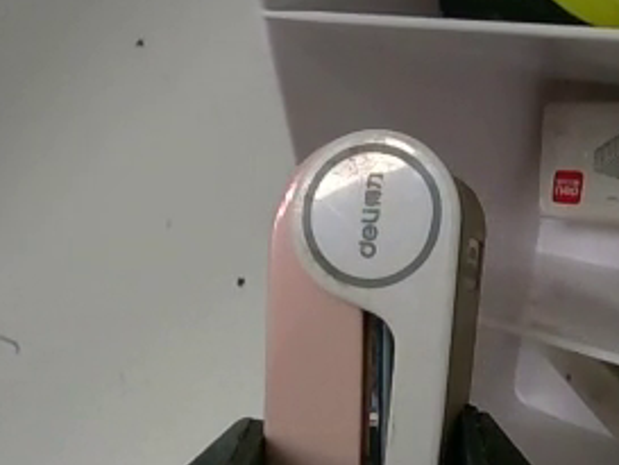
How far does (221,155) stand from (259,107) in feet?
0.09

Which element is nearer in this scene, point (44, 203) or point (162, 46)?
point (162, 46)

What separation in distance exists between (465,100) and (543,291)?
0.200ft

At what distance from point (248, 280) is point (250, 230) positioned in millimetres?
19

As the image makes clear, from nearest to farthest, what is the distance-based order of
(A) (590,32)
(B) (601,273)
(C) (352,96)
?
1. (A) (590,32)
2. (C) (352,96)
3. (B) (601,273)

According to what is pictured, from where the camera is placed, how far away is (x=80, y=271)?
0.43 m

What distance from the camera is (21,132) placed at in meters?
0.46

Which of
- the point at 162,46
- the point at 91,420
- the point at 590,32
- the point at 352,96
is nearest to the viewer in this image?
the point at 590,32

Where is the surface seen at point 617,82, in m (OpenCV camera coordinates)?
(0.075, -0.037, 0.217)

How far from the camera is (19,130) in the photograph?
0.46 m

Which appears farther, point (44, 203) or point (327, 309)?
point (44, 203)

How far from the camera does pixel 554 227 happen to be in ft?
0.82

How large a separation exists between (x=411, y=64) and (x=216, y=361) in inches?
7.96

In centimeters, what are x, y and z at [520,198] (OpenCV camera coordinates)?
(5.8, -0.9, 24.2)

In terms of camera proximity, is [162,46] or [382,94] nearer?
[382,94]

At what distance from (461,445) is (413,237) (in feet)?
0.11

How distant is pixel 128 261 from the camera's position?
1.310ft

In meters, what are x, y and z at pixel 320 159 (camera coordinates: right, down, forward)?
(0.002, -0.010, 0.133)

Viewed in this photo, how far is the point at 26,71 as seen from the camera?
0.45 meters

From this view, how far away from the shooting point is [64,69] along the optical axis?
0.43 m

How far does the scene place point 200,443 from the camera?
1.216 ft

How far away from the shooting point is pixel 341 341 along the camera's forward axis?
131mm

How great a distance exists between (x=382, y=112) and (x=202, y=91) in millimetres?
181
